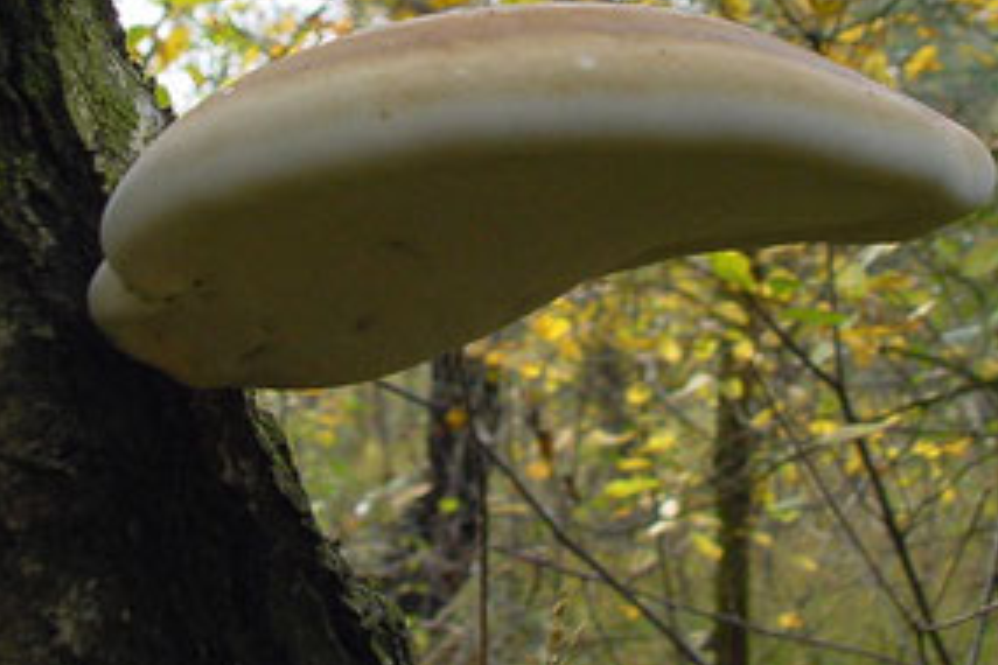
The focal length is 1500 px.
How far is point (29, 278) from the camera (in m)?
0.327
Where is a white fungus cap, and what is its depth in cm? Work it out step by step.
Location: (491, 187)
Edge pixels: (106, 250), (968, 131)
Span in pixels = sqrt((968 - 106)^2 + (250 - 131)^2) = 870 px
Real span: about 16.2 cm
Distance = focal length * real span / span in pixels = 1500 * 16.2 / 870 = 27.9 cm
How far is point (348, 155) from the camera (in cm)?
26.0
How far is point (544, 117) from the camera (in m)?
0.257
